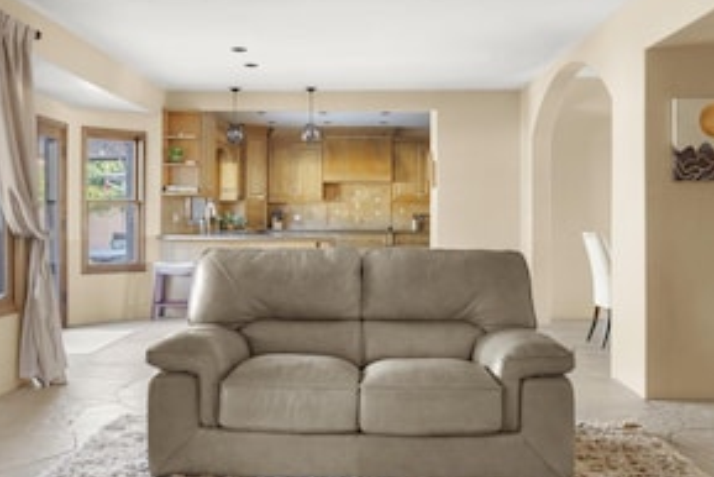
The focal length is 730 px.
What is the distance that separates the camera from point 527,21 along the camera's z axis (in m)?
5.57

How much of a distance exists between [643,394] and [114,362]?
13.1 ft

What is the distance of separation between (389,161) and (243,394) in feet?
25.5

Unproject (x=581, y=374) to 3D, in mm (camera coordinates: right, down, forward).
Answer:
(1714, 1036, 5632)

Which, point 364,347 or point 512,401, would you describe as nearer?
point 512,401

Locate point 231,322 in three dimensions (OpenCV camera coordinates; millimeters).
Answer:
(-651, 433, 3777)

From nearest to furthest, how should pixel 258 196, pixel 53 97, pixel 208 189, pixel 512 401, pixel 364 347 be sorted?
pixel 512 401 → pixel 364 347 → pixel 53 97 → pixel 208 189 → pixel 258 196

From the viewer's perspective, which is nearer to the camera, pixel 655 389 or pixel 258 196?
pixel 655 389

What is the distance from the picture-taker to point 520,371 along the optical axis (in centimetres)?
314

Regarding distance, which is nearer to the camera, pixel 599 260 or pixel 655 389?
pixel 655 389

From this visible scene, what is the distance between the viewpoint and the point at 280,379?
3.20m

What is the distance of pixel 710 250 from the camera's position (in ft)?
15.9

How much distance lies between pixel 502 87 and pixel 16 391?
582 cm

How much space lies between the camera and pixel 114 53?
6604 millimetres

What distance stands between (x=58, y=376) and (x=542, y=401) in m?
3.50

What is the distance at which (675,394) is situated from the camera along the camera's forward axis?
4.86 meters

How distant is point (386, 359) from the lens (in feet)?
11.8

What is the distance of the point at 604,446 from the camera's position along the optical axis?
3.74m

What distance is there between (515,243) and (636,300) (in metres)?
3.36

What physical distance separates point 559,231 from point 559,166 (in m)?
0.77

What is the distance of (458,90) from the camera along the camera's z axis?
8.37 metres

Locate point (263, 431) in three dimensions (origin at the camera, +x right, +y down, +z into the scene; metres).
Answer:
(-0.41, 0.83, 3.18)

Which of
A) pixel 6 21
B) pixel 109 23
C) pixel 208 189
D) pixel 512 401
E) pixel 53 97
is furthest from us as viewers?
pixel 208 189
